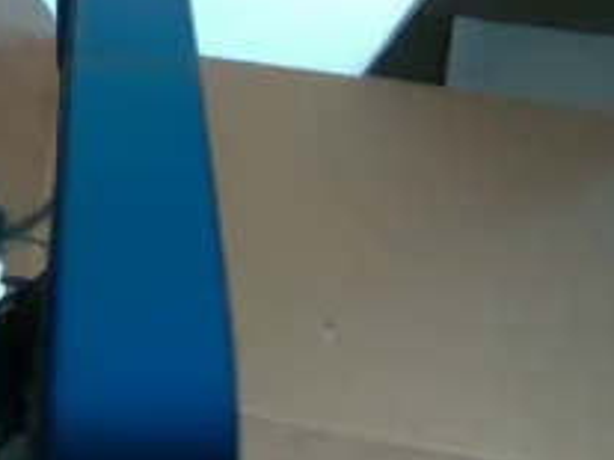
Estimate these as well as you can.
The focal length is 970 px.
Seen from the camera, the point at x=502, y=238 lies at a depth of 115cm.
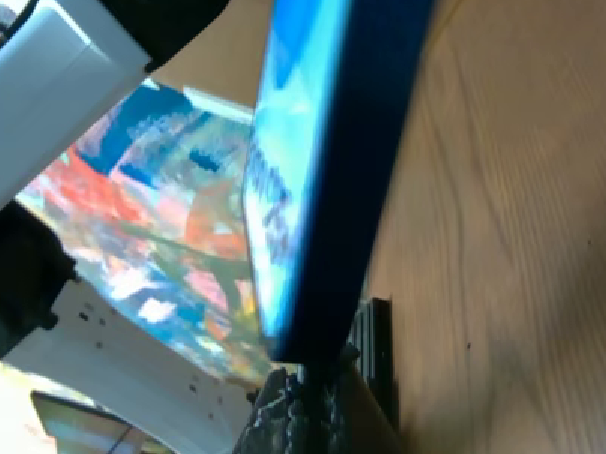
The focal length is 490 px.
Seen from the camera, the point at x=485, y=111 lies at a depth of 50cm.
